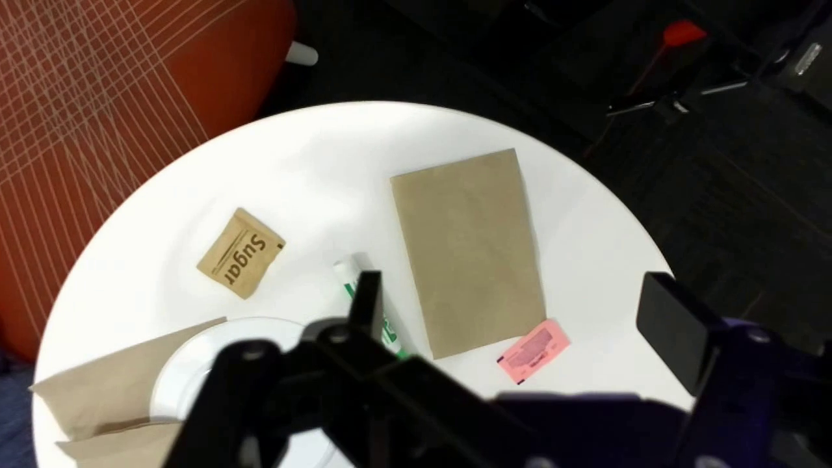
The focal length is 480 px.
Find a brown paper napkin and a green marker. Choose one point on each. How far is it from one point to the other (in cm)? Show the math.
Brown paper napkin: pixel (96, 395), depth ≈ 41.6 cm
Green marker: pixel (345, 267), depth ≈ 40.3 cm
Offset across the image ≈ 24.6 cm
Depth offset = 41.6 − 40.3 = 1.3 cm
Straight-line distance = √(offset across the image² + depth offset²) = √(24.6² + 1.3²) = 24.6 cm
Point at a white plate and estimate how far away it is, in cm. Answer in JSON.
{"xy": [183, 374], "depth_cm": 41.4}
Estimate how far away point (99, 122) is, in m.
0.574
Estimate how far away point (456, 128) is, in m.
0.385
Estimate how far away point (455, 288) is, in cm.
41.6
